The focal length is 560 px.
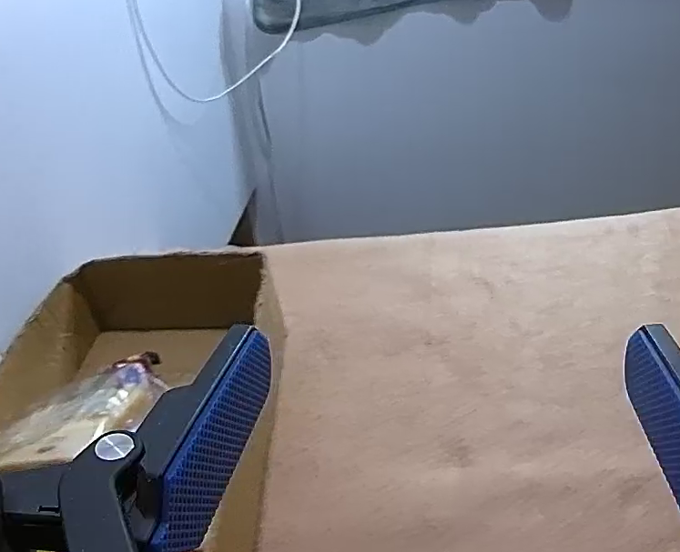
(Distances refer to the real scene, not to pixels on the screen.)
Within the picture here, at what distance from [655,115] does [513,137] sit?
0.814 ft

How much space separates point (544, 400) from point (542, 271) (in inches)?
5.25

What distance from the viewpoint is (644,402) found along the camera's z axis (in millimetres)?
97

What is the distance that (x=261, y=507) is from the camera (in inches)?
11.12

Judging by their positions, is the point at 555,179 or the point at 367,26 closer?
the point at 367,26

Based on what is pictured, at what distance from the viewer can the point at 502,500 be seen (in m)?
0.261

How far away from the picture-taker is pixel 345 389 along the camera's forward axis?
348 mm

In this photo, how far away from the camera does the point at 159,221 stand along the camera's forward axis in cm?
58.3

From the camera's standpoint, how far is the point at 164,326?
0.413 metres

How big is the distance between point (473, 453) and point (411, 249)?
0.210 metres

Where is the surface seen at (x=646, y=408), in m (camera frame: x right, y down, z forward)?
(0.058, 0.028, 0.096)

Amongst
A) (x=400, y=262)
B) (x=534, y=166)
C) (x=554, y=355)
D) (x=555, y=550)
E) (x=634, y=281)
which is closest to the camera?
(x=555, y=550)

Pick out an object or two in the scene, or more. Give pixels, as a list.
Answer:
- cardboard box (255, 306)

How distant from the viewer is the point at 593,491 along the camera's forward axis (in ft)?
0.823

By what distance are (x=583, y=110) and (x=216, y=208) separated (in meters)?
0.576

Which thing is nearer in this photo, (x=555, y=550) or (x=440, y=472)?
(x=555, y=550)

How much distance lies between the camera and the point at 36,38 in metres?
0.354

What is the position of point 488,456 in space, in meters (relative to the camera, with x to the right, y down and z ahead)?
(0.076, 0.100, 0.287)
